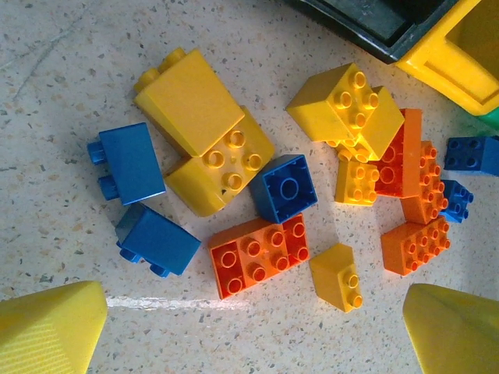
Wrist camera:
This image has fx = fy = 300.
<question>farther from the fingertips — the small blue lego at column 283, row 191 or the blue brick at column 148, row 235?</question>
<answer>small blue lego</answer>
<question>The yellow lego at column 335, row 276 is the destination. Which way should the blue brick at column 148, row 235 be pushed: left or right?</question>
<answer>right</answer>
<question>Depth from the camera, the blue brick at column 148, row 235 as reference: is the yellow lego at column 335, row 276 farther or closer?</question>
<answer>farther</answer>
<question>Taking the small blue lego at column 283, row 191 as the starting point, is the yellow lego at column 335, row 276 up or down in the frame?</question>
<answer>down</answer>
